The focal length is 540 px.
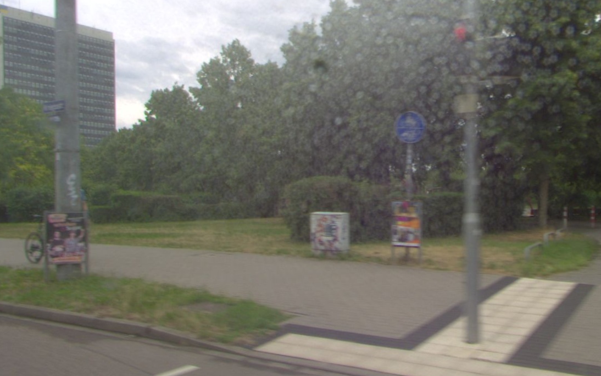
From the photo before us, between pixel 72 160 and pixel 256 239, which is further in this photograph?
pixel 256 239

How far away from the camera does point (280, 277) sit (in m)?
9.68

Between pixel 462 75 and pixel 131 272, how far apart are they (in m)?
7.93

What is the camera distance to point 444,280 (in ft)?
28.4

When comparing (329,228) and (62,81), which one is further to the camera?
(329,228)

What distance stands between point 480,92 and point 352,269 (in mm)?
5571

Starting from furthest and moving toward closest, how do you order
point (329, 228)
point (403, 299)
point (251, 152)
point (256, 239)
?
point (251, 152), point (256, 239), point (329, 228), point (403, 299)

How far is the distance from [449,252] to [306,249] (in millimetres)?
3446

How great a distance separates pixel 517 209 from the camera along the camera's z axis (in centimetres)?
1922

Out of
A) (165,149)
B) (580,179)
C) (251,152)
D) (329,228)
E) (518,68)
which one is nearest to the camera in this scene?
(518,68)

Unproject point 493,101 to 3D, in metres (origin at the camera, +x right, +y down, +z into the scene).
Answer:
(8.49, -3.68, 22.93)

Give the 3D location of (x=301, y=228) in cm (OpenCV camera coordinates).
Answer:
(5, 120, 1660)

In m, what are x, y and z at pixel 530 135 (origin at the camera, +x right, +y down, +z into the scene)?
(7.52, -1.67, 16.86)

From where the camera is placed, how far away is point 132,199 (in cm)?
3280

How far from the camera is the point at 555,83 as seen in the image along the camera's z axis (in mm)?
15918

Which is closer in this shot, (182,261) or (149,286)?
(149,286)

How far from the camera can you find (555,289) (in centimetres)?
743

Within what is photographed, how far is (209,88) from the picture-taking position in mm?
44787

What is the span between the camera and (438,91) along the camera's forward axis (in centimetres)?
2047

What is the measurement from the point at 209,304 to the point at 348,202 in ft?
28.3

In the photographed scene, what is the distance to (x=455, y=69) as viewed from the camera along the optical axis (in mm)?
5155

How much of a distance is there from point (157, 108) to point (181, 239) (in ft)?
172

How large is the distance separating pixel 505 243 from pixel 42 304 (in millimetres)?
11817
